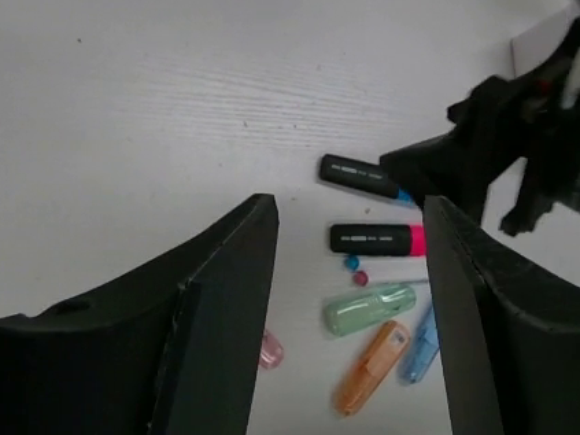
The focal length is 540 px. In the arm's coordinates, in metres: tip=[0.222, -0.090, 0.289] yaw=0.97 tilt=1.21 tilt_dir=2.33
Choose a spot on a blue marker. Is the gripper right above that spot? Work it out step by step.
Blue marker: at (423, 353)
Spot straight below the gripper: (173, 262)
Offset right in the image ≈ 0.212 m
Offset up in the image ≈ -0.073 m
Image right, in the arm's axes = (cos(yaw), sin(yaw)) = (cos(0.97), sin(0.97)) = (0.565, 0.825)
Image up, in the arm's axes = (-sin(yaw), cos(yaw)) = (-0.825, 0.565)
Move = offset right × image right + offset up × image up = 0.212 × (0.565, 0.825) + (-0.073) × (-0.825, 0.565) = (0.180, 0.134) m
Goal = tip + move = (0.222, -0.090) + (0.180, 0.134) = (0.402, 0.044) m
Length of the move = √(0.180² + 0.134²) = 0.224 m
Lined up (within 0.02 m)? 0.224 ≥ 0.02, so no
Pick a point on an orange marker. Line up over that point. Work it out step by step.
Orange marker: at (373, 365)
Spot straight below the gripper: (173, 262)
Offset right in the image ≈ 0.162 m
Offset up in the image ≈ -0.079 m
Image right, in the arm's axes = (cos(yaw), sin(yaw)) = (cos(0.97), sin(0.97)) = (0.565, 0.825)
Image up, in the arm's axes = (-sin(yaw), cos(yaw)) = (-0.825, 0.565)
Move = offset right × image right + offset up × image up = 0.162 × (0.565, 0.825) + (-0.079) × (-0.825, 0.565) = (0.157, 0.089) m
Goal = tip + move = (0.222, -0.090) + (0.157, 0.089) = (0.379, -0.001) m
Length of the move = √(0.157² + 0.089²) = 0.180 m
Lined up before the move (within 0.02 m)? 0.180 ≥ 0.02, so no
